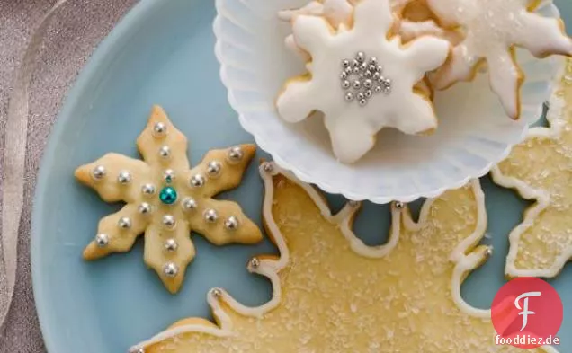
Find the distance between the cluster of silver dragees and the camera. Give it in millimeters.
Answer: 478 millimeters.
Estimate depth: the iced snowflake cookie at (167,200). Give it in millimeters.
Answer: 518 millimeters.
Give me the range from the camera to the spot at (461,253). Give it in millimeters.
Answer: 511 millimeters.
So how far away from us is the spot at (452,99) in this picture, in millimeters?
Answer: 503 millimeters.
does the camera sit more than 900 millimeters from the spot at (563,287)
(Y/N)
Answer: N.
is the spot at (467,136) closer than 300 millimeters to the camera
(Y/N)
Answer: N.
